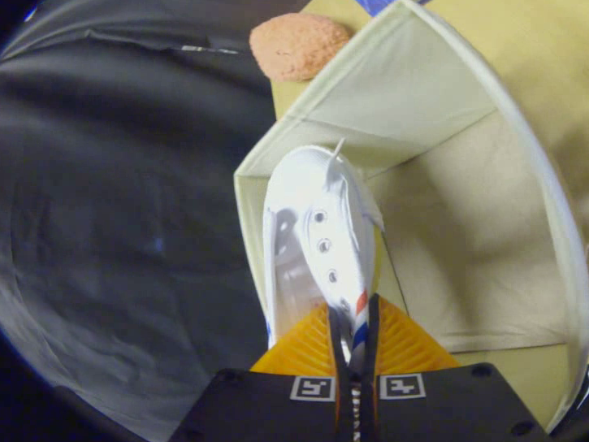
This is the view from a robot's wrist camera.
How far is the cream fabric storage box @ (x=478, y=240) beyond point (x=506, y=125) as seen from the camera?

Around 48 mm, I think.

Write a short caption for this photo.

Gripper holding a white shoe over a storage bin

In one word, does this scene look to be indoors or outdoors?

Indoors

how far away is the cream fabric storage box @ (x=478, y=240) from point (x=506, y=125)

My estimate is 129 mm.

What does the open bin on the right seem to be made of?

Cream-colored fabric

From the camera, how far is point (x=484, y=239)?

Depth: 204 mm.

